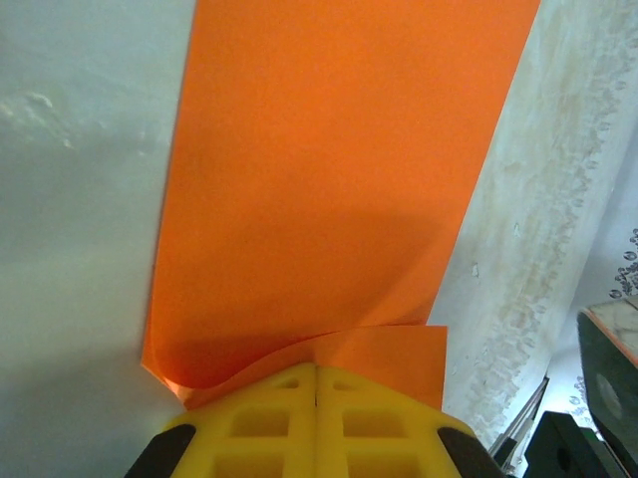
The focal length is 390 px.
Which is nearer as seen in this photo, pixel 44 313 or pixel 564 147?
pixel 44 313

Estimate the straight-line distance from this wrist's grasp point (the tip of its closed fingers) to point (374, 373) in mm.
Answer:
24

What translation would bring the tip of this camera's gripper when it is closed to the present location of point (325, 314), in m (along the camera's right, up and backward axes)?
(0.002, 0.018, 0.003)

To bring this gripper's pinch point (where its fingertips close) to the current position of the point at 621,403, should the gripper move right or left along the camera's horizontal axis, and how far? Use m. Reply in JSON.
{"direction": "right", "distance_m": 0.075}

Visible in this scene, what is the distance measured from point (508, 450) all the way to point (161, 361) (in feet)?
1.68

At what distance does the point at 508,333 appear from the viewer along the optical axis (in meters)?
0.27

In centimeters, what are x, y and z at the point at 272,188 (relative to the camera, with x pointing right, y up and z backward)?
(-0.7, 0.9, -6.8)

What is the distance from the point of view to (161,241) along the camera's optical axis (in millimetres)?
56

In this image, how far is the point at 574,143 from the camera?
25.1 cm

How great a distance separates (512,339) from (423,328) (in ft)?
0.68

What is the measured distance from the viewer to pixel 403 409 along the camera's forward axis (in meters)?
0.07

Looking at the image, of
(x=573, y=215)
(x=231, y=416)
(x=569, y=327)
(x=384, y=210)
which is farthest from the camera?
(x=569, y=327)

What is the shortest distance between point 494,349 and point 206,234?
0.24m

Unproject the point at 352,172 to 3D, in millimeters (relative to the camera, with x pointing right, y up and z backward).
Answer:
(8, 15, -83)

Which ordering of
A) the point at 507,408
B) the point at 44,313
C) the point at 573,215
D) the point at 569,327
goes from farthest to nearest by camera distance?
the point at 569,327
the point at 507,408
the point at 573,215
the point at 44,313

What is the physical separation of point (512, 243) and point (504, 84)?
0.10 meters

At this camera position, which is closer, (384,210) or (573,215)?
(384,210)

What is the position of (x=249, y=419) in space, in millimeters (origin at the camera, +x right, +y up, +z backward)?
(-12, -33, -72)

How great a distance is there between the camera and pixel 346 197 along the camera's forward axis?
0.08 meters

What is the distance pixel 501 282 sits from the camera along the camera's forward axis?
0.698 ft

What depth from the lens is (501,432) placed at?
39.7 centimetres

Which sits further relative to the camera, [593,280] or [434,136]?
[593,280]

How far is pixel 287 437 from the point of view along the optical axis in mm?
61

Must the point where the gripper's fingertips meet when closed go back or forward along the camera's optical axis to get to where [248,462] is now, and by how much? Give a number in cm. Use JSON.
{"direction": "back", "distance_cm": 3.4}

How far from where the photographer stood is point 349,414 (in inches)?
2.81

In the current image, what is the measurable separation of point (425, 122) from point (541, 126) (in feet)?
0.39

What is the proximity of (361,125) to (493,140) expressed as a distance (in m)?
0.08
